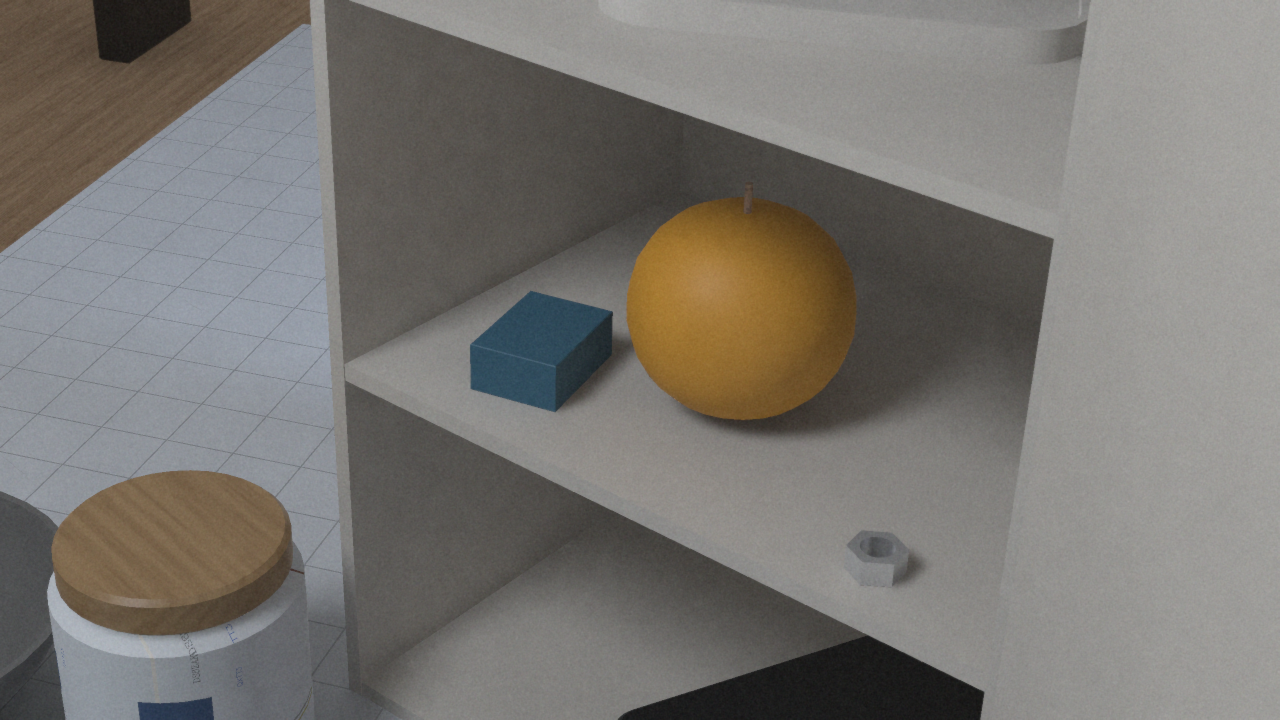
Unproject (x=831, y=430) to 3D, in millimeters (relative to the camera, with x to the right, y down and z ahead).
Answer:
(63, 23, 641)

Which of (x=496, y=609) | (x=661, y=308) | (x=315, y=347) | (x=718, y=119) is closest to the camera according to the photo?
(x=718, y=119)

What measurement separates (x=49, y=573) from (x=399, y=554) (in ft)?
0.448

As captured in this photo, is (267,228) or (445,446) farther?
(267,228)

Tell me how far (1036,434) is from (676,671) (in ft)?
0.956

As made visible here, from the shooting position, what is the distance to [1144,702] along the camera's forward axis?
15.45 inches

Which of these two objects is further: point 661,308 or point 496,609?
point 496,609

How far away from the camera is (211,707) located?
2.158ft

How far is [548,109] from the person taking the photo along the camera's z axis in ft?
2.331

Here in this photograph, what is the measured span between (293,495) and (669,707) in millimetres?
225

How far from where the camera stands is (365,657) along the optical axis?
0.736 meters

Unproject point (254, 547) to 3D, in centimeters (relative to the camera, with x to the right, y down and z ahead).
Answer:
(-13.2, 6.4, 66.4)

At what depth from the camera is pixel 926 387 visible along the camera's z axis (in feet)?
2.189

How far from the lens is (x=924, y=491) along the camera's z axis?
61.2 cm

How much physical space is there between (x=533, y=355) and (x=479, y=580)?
16.6cm

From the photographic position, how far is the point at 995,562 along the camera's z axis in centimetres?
58.0

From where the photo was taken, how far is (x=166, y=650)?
2.111 ft
